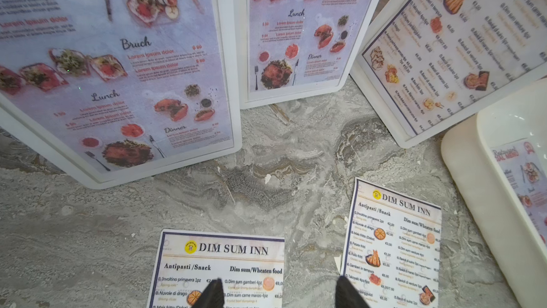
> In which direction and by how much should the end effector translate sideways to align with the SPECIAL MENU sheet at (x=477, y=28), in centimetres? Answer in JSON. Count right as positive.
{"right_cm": 20.6}
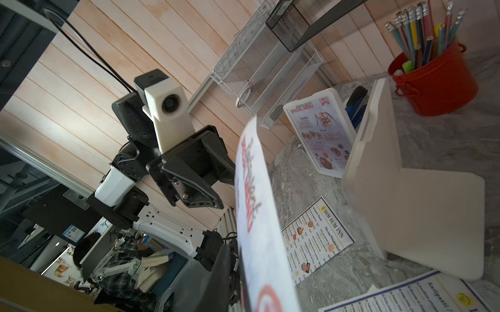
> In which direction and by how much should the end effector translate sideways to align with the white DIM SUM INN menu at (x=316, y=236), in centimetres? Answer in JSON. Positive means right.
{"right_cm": 18.0}
